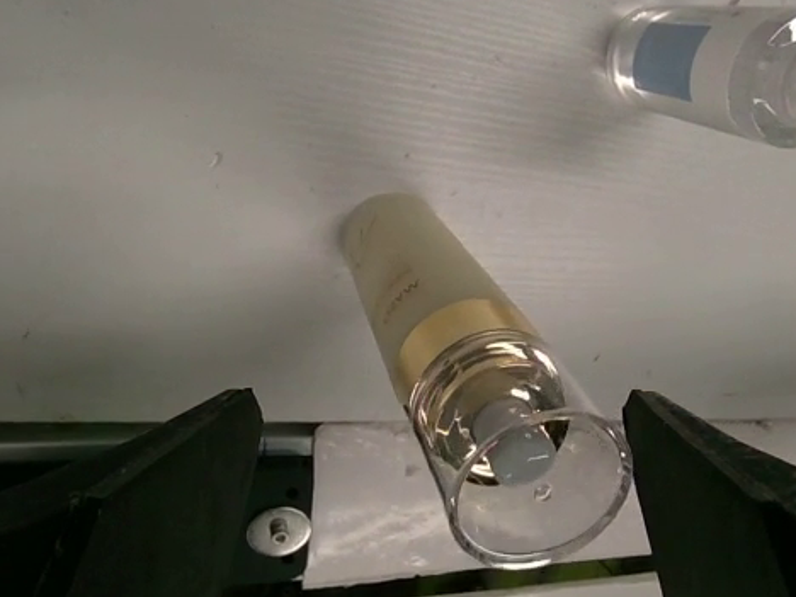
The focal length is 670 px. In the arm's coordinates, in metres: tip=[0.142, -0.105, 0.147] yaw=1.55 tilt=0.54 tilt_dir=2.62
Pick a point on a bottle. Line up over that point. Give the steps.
Bottle: at (463, 373)
Going straight down, the gripper lands at: (441, 403)
Offset right in the picture ≈ 0.006 m
Offset up in the picture ≈ 0.005 m
Picture right, in the arm's axes = (cos(yaw), sin(yaw)) = (cos(1.55), sin(1.55)) = (0.021, 1.000)
Picture up, in the arm's axes = (-sin(yaw), cos(yaw)) = (-1.000, 0.021)
Move = offset right * picture right + offset up * picture up = 0.006 * (0.021, 1.000) + 0.005 * (-1.000, 0.021) = (-0.005, 0.006) m
Goal = tip + move = (0.142, -0.105) + (-0.005, 0.006) = (0.137, -0.099) m
Length of the move = sqrt((-0.005)^2 + 0.006^2) = 0.008 m
Lined up before moving (within 0.02 m)? 0.008 < 0.02, so yes
